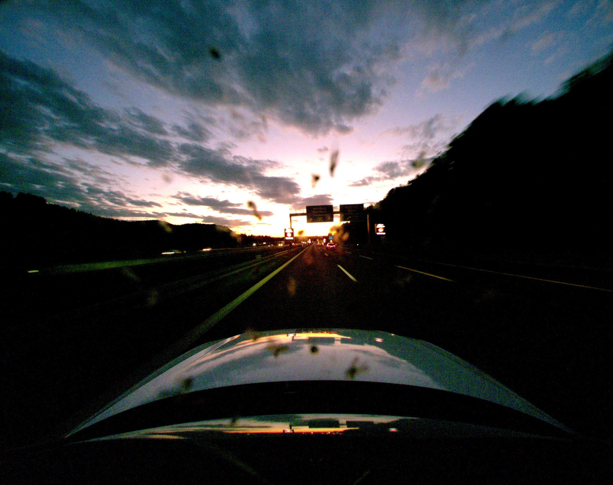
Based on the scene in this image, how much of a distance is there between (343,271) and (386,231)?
32.6m

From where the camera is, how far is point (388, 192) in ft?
173

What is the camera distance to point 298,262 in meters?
18.4

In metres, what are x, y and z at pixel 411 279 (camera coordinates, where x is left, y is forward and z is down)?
(-3.97, 9.08, 1.51)

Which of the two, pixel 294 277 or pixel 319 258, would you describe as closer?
pixel 294 277

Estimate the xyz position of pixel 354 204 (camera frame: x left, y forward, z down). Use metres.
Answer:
(-8.95, 46.55, -7.34)

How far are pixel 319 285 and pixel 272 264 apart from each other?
7.10m

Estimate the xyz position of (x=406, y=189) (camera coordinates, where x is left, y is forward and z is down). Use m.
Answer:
(-17.48, 42.08, -9.40)

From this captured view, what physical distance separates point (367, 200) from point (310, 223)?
1220 cm

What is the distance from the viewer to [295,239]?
43040mm

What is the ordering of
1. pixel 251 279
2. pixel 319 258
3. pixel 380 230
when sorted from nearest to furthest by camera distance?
pixel 251 279 < pixel 319 258 < pixel 380 230

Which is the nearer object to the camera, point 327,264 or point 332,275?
point 332,275

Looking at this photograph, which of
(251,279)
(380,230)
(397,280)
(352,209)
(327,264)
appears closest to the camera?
(397,280)

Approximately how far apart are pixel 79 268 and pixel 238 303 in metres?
20.9

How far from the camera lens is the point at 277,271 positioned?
1225 centimetres

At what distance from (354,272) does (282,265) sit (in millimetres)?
6245

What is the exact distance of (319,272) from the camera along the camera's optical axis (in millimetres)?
12009

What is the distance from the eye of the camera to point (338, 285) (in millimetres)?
8167

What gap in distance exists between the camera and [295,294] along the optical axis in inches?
270

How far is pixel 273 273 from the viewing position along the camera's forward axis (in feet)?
37.7

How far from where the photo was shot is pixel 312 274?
11.0m

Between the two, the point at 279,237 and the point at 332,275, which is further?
the point at 279,237

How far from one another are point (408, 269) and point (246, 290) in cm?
904
